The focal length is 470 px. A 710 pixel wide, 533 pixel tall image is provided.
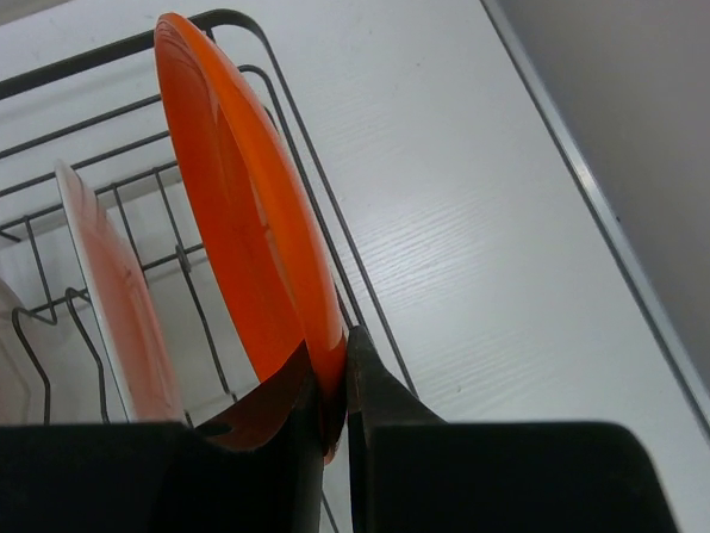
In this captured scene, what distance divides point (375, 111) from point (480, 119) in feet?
0.256

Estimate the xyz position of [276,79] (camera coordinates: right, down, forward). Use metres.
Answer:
(-0.058, -0.139, 0.352)

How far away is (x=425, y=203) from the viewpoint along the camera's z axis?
0.338 metres

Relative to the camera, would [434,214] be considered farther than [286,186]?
Yes

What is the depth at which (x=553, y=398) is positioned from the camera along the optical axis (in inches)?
12.37

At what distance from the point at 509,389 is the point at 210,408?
0.656 feet

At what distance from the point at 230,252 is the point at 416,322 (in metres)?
0.153

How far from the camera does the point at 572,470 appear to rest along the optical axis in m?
0.031

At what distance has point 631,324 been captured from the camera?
324 millimetres

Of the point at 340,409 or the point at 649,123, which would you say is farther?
the point at 649,123

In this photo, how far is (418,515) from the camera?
30mm

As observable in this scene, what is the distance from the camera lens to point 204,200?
0.211 metres

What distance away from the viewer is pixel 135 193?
33.4 centimetres

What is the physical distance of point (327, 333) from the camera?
108 mm

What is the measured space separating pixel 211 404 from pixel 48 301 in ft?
0.438

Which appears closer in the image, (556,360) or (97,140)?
(556,360)

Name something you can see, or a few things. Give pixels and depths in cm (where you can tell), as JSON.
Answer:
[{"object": "orange plate", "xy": [241, 191], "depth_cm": 19.5}, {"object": "patterned plate", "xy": [116, 296]}, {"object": "white table", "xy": [472, 202], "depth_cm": 33.8}, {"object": "dish rack", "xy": [92, 61], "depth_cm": 23.2}]

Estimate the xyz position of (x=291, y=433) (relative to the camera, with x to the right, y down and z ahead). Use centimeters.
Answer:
(-1.0, 2.5, 7.1)
